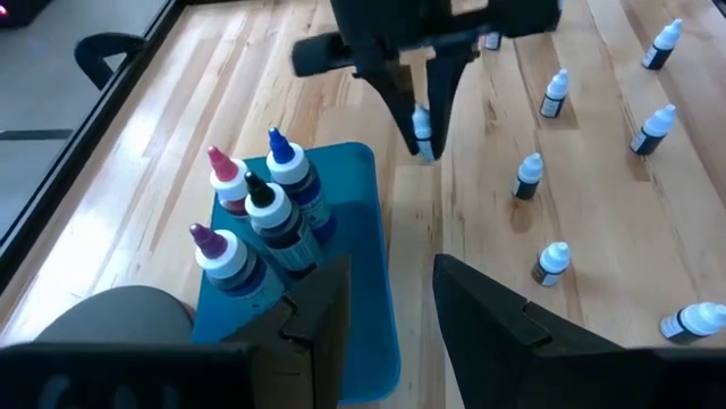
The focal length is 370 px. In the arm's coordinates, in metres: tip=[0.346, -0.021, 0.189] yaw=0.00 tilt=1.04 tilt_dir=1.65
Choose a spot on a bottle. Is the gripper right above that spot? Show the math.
Bottle: at (422, 127)
Going straight down, the gripper lands at: (417, 403)
Offset right in the picture ≈ 0.023 m
Offset up in the picture ≈ 0.173 m
Picture right, in the arm's axes = (cos(yaw), sin(yaw)) = (cos(0.00), sin(0.00)) = (1.000, 0.000)
Picture up, in the arm's axes = (-sin(yaw), cos(yaw)) = (0.000, 1.000)
Move = offset right · picture right + offset up · picture up = 0.023 · (1.000, 0.000) + 0.173 · (0.000, 1.000) = (0.023, 0.173) m
Goal = tip + move = (0.346, -0.021) + (0.023, 0.173) = (0.369, 0.152) m
Distance to move = √(0.023² + 0.173²) = 0.175 m
Lined up (within 0.02 m)? 0.175 ≥ 0.02, so no
